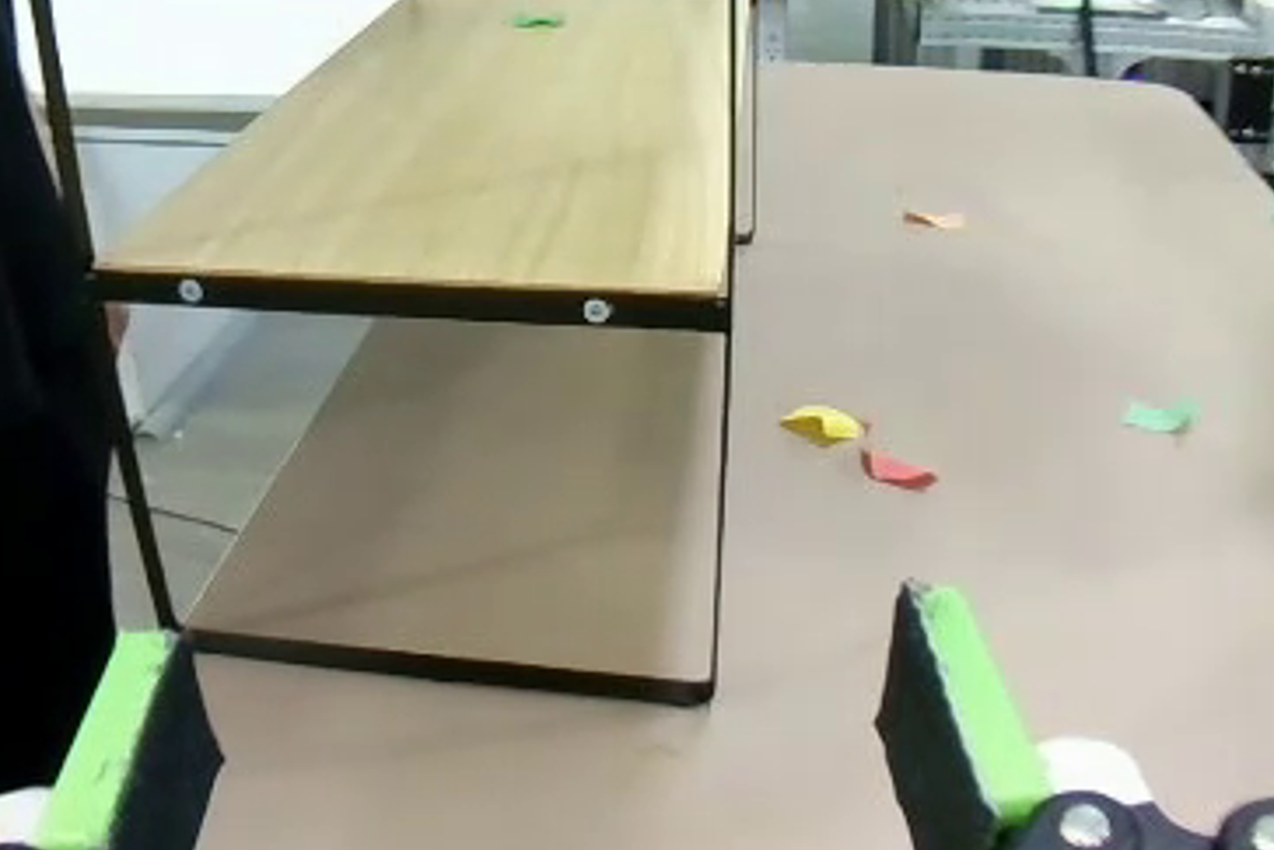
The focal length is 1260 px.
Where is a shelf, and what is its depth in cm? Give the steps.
Pixel: (481, 138)
Opposite edges: (231, 136), (734, 159)
Size in the image = √((734 − 231)² + (159 − 136)²) = 504 px
Actual size ≈ 19.4 cm
Depth = focal length × actual size / size in the image = 1260 × 19.4 / 504 = 48.5 cm
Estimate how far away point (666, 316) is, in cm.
35.4
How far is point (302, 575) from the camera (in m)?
0.500
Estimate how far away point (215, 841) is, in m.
0.376
